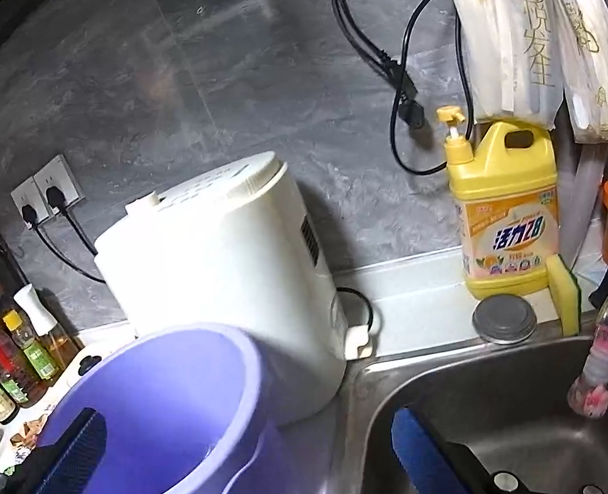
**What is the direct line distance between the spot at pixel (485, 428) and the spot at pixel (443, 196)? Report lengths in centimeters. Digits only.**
30.7

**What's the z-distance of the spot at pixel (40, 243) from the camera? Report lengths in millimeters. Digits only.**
576

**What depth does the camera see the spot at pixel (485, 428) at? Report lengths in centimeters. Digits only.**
38.3

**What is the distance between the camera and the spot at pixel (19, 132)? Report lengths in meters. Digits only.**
0.476

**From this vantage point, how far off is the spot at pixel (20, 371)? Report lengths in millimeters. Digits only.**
535

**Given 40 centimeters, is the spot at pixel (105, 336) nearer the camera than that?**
no

